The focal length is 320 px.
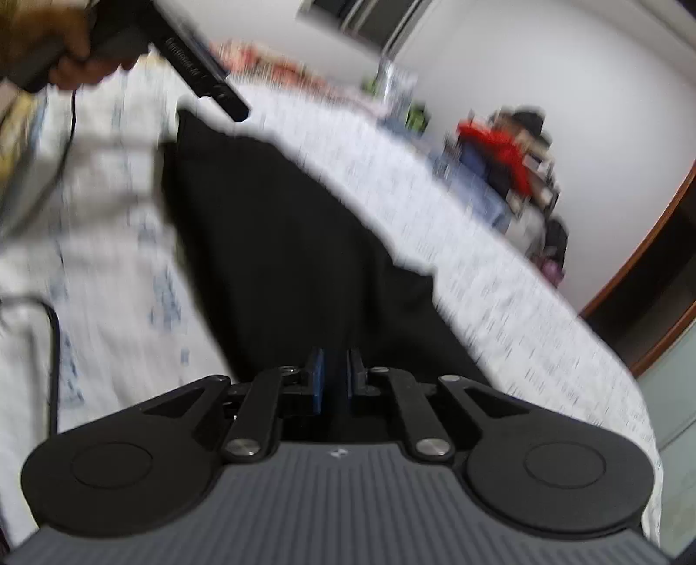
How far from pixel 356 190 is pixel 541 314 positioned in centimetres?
41.0

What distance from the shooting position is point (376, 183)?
1.817 ft

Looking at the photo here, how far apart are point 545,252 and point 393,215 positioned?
216.3 centimetres

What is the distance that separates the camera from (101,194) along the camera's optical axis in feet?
0.675

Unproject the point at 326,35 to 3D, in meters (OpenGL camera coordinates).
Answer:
(-0.119, 1.922, -2.045)

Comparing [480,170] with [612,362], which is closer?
[612,362]

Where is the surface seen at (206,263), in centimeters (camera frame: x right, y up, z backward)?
(-9.3, 1.0, -21.0)

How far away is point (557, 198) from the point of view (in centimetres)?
211.9

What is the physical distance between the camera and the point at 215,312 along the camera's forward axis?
7.49 inches

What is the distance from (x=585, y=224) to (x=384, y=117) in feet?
6.122

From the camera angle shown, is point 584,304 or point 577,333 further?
point 584,304

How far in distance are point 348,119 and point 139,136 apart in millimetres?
747

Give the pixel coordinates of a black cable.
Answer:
[54, 348]

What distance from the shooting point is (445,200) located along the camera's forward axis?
762 mm

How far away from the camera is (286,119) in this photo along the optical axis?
60.5cm

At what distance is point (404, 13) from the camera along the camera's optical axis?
7.075 feet

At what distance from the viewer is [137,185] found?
0.237 m

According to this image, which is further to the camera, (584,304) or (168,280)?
(584,304)
